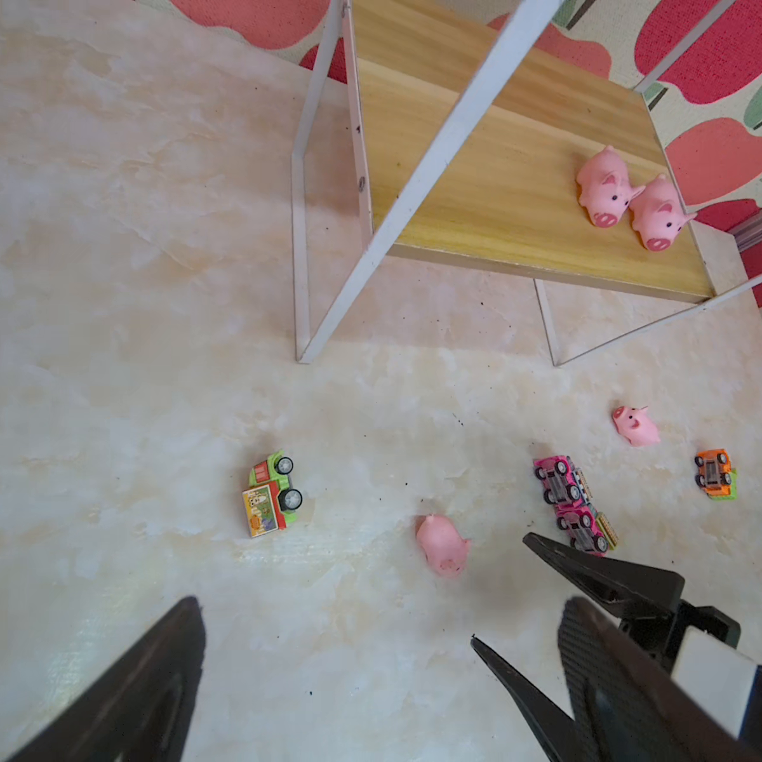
the pig @ (658,218) lateral offset: Right 7.6 in
Aim at the pig @ (658,218) image vertical direction: Up
axial distance tip to the pig @ (658,218): 9.9 in
